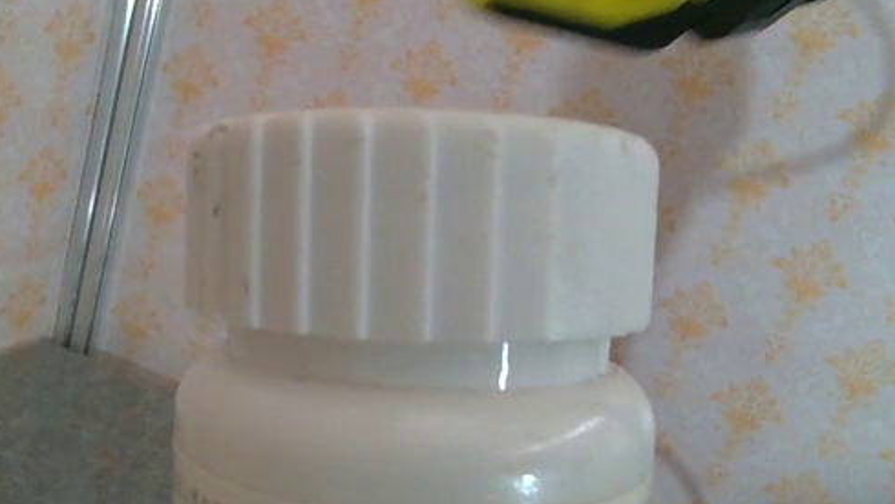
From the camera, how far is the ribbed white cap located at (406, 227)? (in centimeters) 5.6 centimeters
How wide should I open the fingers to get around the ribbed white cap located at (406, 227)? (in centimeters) 1.8 centimeters
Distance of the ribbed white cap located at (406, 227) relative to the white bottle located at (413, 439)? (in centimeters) 1.6 centimeters
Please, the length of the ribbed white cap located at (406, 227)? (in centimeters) 4.3 centimeters
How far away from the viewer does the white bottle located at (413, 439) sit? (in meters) 0.056 meters
